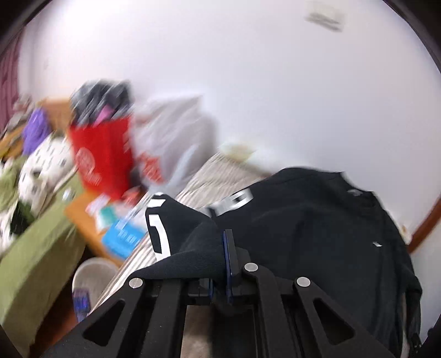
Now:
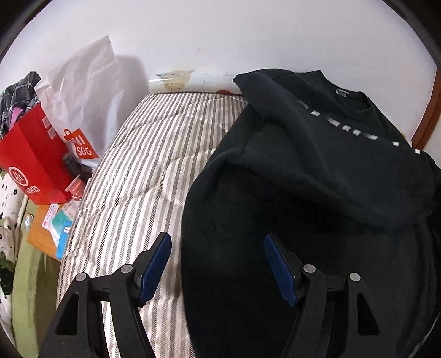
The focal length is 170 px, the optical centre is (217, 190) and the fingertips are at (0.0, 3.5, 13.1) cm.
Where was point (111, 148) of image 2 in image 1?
[187, 191]
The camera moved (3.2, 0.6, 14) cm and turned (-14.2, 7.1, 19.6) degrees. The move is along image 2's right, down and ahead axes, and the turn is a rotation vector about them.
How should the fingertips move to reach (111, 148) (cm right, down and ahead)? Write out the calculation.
Match in image 1: (187, 191)
Lens distortion: too large to triangulate
Depth by eye ≈ 20.2 cm
Right of the camera ≈ -15.1 cm
Down from the camera ≈ -6.0 cm
From the fingertips = (right, down, depth) − fingertips = (-15.1, -6.0, 20.2) − (0.0, 3.5, 13.1) = (-15.1, -9.5, 7.1) cm
Between the fingers? no
